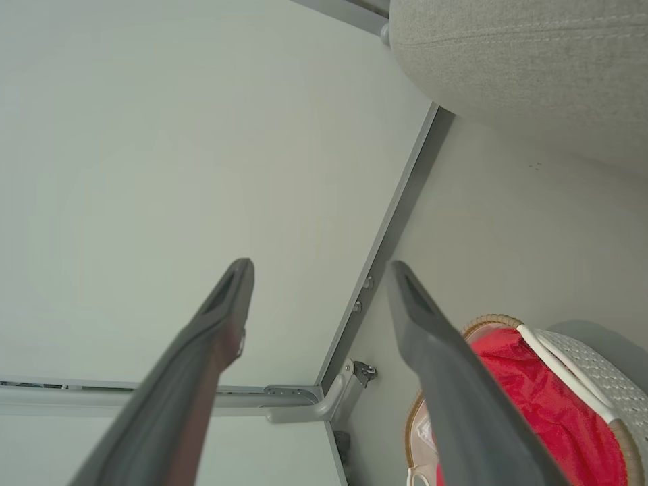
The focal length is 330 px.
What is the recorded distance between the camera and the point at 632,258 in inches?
16.01

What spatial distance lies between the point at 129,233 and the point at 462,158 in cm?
72.2

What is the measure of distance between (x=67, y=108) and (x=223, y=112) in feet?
0.896

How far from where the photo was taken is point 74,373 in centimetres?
81.4

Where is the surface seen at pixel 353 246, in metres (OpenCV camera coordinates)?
(0.073, 0.010, 0.832)

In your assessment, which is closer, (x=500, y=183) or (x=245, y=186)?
(x=500, y=183)

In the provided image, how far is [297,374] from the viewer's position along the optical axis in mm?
1005

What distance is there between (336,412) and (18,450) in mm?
738

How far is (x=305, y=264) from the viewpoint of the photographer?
2.701ft

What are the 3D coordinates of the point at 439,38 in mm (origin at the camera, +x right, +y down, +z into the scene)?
(101, -178, 289)

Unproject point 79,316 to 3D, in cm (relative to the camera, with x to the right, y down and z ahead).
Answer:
(-57.5, 17.3, 74.1)

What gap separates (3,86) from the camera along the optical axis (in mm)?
513

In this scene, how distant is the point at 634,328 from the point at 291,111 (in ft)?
2.018

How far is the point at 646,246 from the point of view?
1.298 ft

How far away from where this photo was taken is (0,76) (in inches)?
19.94

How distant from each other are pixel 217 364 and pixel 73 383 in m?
1.037

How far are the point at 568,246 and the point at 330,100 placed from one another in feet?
1.558

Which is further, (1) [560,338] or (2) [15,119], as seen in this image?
(2) [15,119]

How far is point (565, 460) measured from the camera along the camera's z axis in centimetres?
33.6

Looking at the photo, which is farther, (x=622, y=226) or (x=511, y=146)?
(x=511, y=146)

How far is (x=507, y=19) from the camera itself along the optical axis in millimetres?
215

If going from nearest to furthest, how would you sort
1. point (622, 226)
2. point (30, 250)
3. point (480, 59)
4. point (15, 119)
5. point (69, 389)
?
point (480, 59) < point (622, 226) < point (15, 119) < point (30, 250) < point (69, 389)

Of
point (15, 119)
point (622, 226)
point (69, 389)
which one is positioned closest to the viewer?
point (622, 226)
